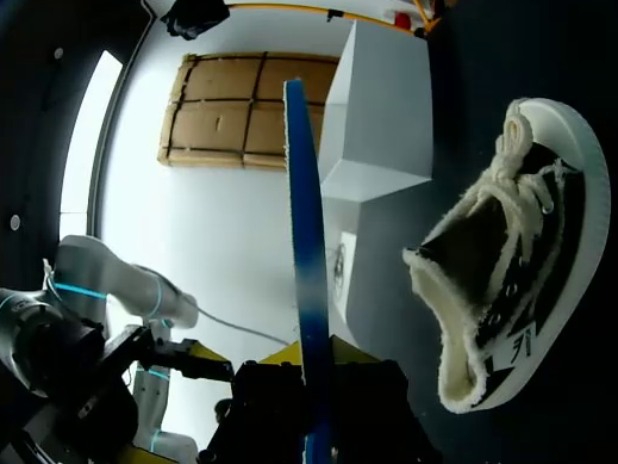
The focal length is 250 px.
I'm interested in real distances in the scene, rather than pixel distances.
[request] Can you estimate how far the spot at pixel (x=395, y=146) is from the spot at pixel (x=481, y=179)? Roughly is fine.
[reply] Roughly 22 centimeters.
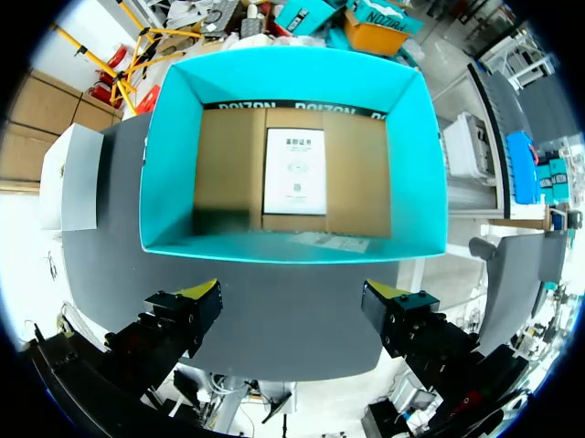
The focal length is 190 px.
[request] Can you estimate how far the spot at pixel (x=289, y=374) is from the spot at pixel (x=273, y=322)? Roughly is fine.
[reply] Roughly 17 centimeters.
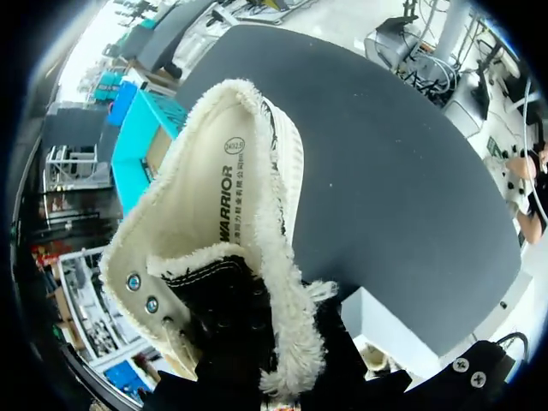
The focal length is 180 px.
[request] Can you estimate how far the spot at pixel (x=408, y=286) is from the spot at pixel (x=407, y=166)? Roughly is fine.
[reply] Roughly 23 centimeters.
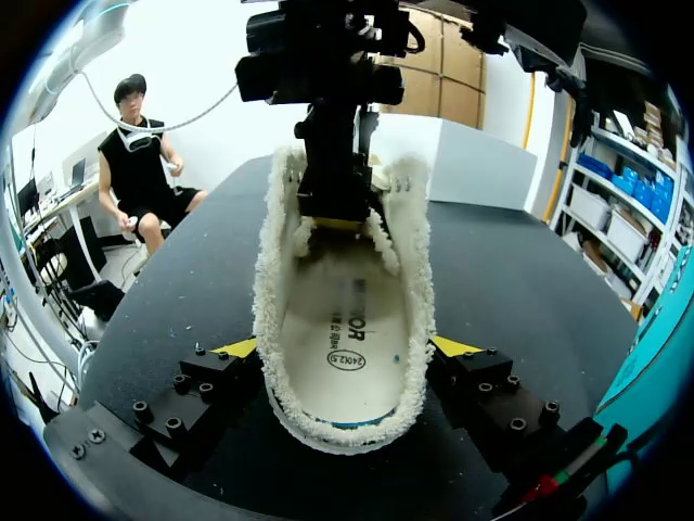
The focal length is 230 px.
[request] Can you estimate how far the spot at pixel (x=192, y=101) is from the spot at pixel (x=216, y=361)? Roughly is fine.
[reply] Roughly 179 centimeters.
